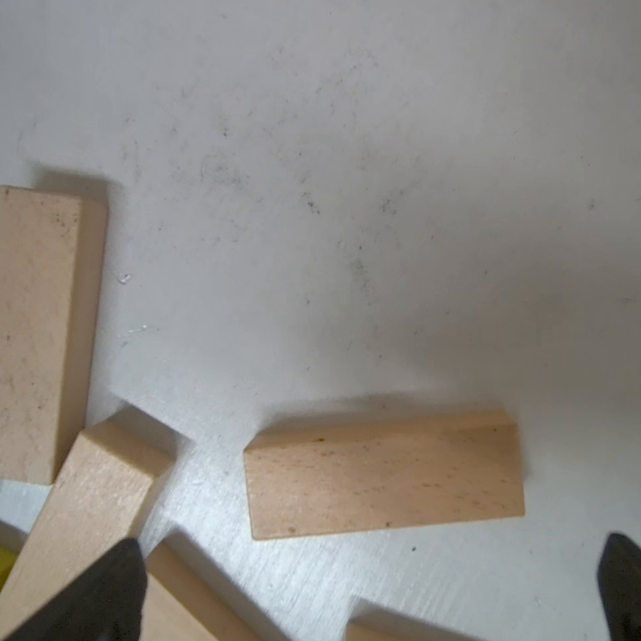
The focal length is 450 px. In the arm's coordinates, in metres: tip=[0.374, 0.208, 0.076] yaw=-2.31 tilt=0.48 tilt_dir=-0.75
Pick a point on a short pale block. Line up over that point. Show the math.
Short pale block: pixel (382, 473)
Where the gripper would land: (358, 476)
Gap right in the image ≈ 0.008 m
Gap up in the image ≈ 0.000 m
Image right, in the arm's axes = (cos(yaw), sin(yaw)) = (cos(-2.31), sin(-2.31)) = (-0.674, -0.739)
Image up, in the arm's axes = (-sin(yaw), cos(yaw)) = (0.739, -0.674)
Move = gap right × image right + gap up × image up = 0.008 × (-0.674, -0.739) + 0.000 × (0.739, -0.674) = (-0.005, -0.006) m
Goal = tip + move = (0.374, 0.208) + (-0.005, -0.006) = (0.369, 0.202) m
Distance to move = √((-0.005)² + (-0.006)²) = 0.008 m
Lined up already (within 0.02 m)? 0.008 < 0.02, so yes
